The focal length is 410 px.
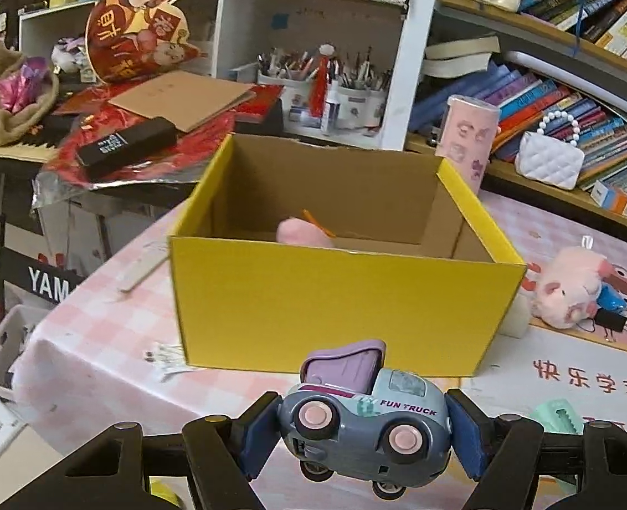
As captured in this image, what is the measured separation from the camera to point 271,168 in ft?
1.433

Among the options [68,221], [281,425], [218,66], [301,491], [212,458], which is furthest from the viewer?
[68,221]

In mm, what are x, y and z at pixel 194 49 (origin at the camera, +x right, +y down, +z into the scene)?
(-266, -445, 789)

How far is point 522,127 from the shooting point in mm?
681

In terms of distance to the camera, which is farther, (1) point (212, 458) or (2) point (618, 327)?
(2) point (618, 327)

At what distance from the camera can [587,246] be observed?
0.405 meters

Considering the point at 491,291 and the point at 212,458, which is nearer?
the point at 212,458

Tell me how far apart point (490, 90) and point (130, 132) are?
2.080 ft

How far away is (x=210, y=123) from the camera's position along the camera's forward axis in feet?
2.179

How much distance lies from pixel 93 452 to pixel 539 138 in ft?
2.508

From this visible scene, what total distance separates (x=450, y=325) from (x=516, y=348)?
0.413 ft

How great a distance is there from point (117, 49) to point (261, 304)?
0.775 m

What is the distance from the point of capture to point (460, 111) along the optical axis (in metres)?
0.556

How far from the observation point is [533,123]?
2.187 ft

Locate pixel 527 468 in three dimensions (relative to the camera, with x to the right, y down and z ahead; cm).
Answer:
(4.2, 4.2, 6.6)

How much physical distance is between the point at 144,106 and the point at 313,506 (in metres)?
0.711

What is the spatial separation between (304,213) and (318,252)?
0.729 ft

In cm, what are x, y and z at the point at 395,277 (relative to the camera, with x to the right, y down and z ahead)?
(5.2, 1.4, 25.9)

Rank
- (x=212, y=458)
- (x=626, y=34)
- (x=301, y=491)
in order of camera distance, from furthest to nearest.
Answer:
(x=626, y=34)
(x=301, y=491)
(x=212, y=458)

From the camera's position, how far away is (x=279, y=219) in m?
0.471

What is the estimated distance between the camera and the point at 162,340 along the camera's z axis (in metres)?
0.324

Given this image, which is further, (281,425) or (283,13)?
(283,13)

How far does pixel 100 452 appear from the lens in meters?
0.079
